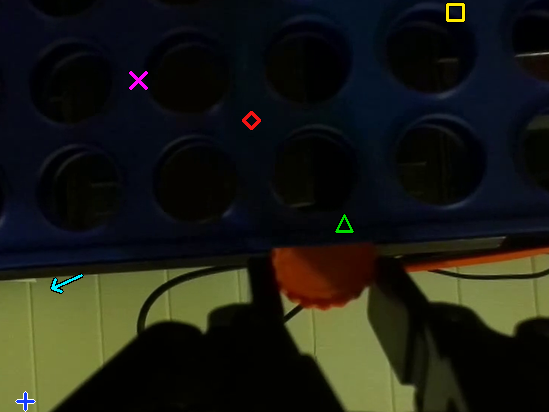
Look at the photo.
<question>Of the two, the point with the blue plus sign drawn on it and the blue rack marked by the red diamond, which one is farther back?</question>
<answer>The point with the blue plus sign drawn on it.</answer>
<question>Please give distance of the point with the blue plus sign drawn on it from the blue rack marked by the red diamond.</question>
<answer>59.9 cm.</answer>
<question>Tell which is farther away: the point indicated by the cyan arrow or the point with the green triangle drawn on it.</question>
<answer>The point indicated by the cyan arrow.</answer>
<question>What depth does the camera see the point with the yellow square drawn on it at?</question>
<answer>15.9 cm.</answer>
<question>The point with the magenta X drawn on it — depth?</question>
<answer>15.8 cm.</answer>
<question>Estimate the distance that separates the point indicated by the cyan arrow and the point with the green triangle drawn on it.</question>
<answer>55.3 cm.</answer>
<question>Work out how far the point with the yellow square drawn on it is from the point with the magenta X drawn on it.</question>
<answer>9.1 cm.</answer>
